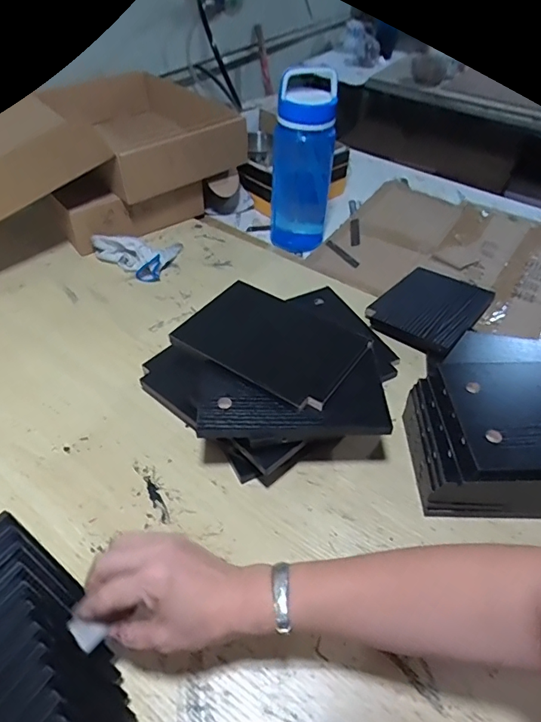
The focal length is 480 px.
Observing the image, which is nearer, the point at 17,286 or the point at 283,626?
the point at 283,626

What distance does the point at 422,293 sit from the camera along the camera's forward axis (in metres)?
0.727

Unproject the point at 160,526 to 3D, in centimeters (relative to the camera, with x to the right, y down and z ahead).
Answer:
(-11.6, 17.5, 50.5)

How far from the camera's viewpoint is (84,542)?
492mm

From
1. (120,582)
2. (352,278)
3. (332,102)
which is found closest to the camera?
(120,582)

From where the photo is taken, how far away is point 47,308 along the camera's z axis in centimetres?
72.2

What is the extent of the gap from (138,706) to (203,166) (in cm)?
76.1

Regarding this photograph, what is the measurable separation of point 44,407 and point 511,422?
541 mm

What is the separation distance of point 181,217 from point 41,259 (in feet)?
0.857

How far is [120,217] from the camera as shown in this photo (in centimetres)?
81.6

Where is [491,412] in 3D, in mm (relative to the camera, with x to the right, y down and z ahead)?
(225, 53, 486)

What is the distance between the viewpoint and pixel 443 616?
316 millimetres

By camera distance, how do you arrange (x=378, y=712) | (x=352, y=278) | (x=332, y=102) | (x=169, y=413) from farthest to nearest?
(x=352, y=278), (x=332, y=102), (x=169, y=413), (x=378, y=712)

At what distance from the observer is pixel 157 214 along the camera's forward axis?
860 millimetres

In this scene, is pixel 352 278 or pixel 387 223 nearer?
pixel 352 278

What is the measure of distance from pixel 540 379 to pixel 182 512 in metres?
0.413

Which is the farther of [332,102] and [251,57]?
[251,57]

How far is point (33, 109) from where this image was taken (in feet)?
2.601

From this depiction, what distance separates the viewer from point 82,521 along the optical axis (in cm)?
50.6

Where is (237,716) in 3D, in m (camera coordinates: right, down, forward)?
(-0.027, 0.294, 0.394)

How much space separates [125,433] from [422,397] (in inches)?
14.04

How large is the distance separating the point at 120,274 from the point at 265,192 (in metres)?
0.309

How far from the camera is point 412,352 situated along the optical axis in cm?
67.9
